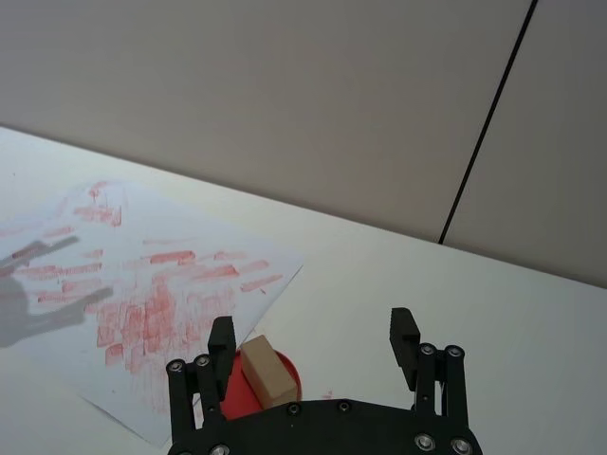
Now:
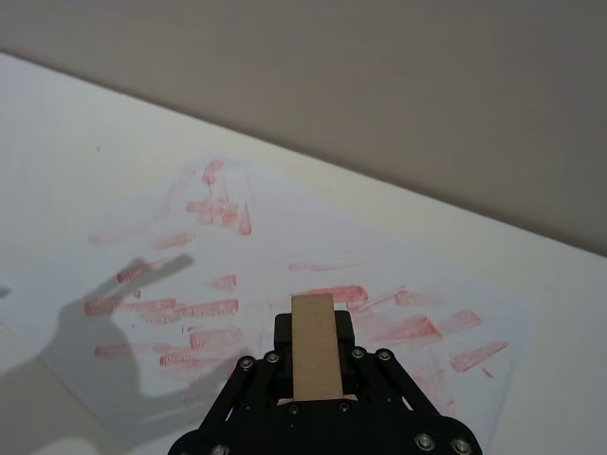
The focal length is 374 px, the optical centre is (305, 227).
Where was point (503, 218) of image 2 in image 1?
[309, 208]
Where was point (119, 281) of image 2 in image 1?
[14, 257]
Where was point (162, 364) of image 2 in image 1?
[39, 301]
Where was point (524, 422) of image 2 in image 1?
[279, 315]
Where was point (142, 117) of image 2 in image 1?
[48, 155]
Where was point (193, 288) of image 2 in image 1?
[70, 258]
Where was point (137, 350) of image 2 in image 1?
[23, 294]
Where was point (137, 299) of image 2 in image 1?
[27, 267]
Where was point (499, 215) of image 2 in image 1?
[306, 206]
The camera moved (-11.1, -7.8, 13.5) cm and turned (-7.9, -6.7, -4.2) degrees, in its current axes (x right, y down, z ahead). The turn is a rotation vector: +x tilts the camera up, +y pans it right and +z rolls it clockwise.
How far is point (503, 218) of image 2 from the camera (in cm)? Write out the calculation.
In image 1: (309, 208)
Lens distortion: small
Without the rotation = (309, 208) rotated by (7.9, 6.7, 4.2) degrees = (357, 157)
Parallax in x = 357 − 503 = -146 px
Pixels from centre = 357 − 305 = 52 px
Depth = (focal length × move right − pixels from centre × move ahead) / parallax = (374 × (-11.1) − 52 × 13.5) / (-146) = (-4151.4 − 702) / (-146) = -4853.4 / (-146) = 33.2 cm
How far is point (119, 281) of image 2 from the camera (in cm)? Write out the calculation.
In image 1: (14, 257)
Lens distortion: small
Without the rotation = (14, 257) rotated by (7.9, 6.7, 4.2) degrees = (79, 187)
Parallax in y = 187 − 281 = -94 px
Pixels from centre = 187 − 227 = -40 px
Depth = (focal length × move down − pixels from centre × move ahead) / parallax = (374 × (-7.8) − (-40) × 13.5) / (-94) = (-2917.2 − (-540)) / (-94) = -2377.2 / (-94) = 25.3 cm
